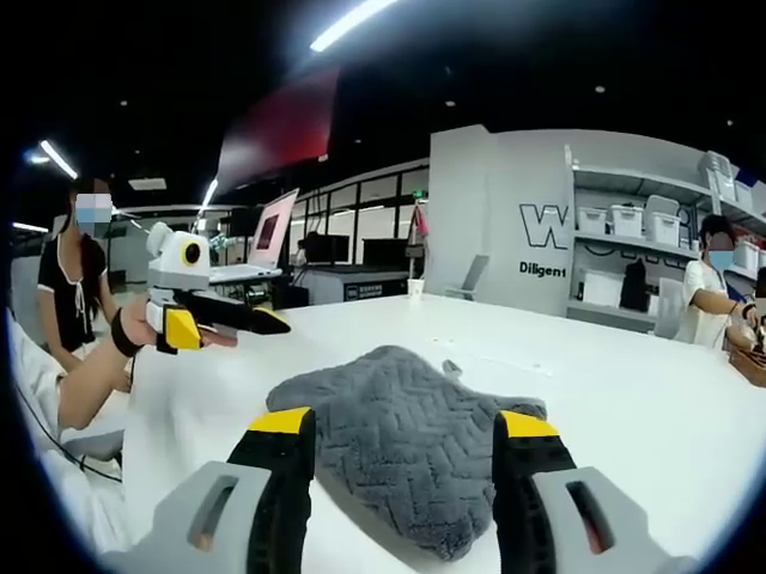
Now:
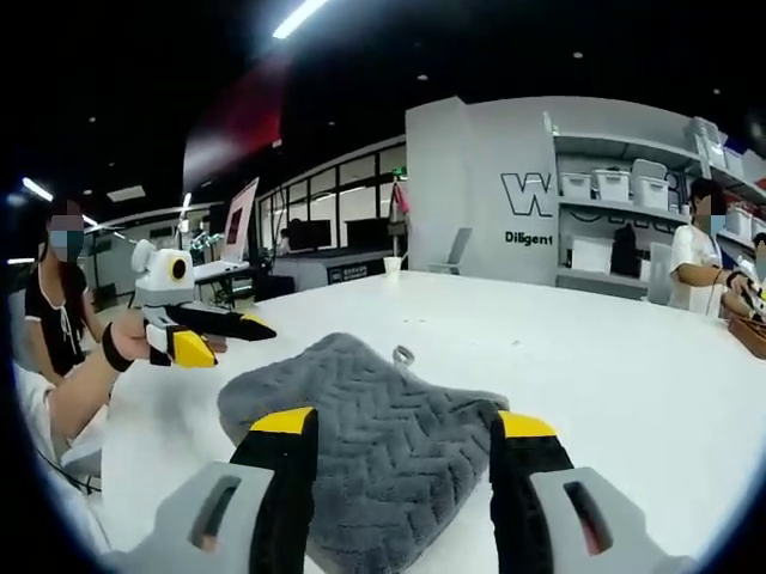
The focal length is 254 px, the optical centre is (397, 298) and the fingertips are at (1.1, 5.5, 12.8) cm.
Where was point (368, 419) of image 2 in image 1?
[432, 418]
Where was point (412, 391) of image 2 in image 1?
[464, 397]
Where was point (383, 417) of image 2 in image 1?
[445, 418]
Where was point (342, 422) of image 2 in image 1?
[413, 420]
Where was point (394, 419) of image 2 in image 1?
[454, 419]
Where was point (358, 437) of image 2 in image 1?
[426, 432]
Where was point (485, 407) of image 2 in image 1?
[526, 410]
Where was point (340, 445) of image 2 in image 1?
[409, 439]
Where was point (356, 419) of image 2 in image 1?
[422, 418]
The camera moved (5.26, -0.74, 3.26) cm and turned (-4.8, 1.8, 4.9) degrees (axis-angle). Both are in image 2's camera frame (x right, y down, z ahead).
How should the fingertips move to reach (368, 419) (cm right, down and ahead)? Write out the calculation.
In image 1: (432, 418)
Lens distortion: too large to triangulate
Estimated depth ≈ 16.8 cm
Right of the camera ≈ -2.1 cm
Down from the camera ≈ 8.7 cm
Offset = (right, down, depth) − fingertips = (-2.1, 8.7, 16.8) − (1.1, 5.5, 12.8) = (-3.2, 3.2, 4.0) cm
Would closing now pinch that exact spot? no
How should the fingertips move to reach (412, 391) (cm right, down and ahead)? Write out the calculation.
In image 1: (464, 397)
Lens distortion: too large to triangulate
Estimated depth ≈ 20.3 cm
Right of the camera ≈ 1.3 cm
Down from the camera ≈ 7.8 cm
Offset = (right, down, depth) − fingertips = (1.3, 7.8, 20.3) − (1.1, 5.5, 12.8) = (0.2, 2.3, 7.5) cm
Would closing now pinch that exact spot? no
